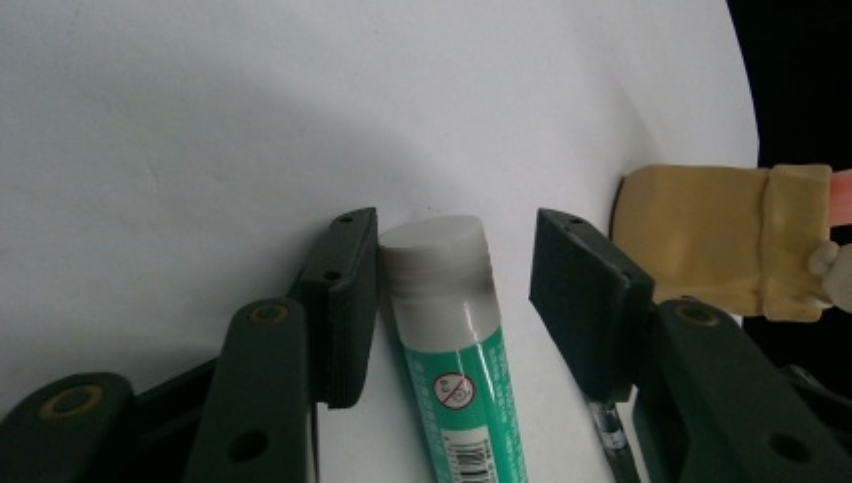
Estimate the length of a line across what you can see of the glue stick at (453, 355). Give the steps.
Actual size ≈ 2.2 cm
Edges: (409, 364), (504, 345)
Size in the image = √((504 − 409)² + (364 − 345)²) = 97 px
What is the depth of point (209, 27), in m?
0.081
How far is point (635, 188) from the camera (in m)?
0.210
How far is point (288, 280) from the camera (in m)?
0.094
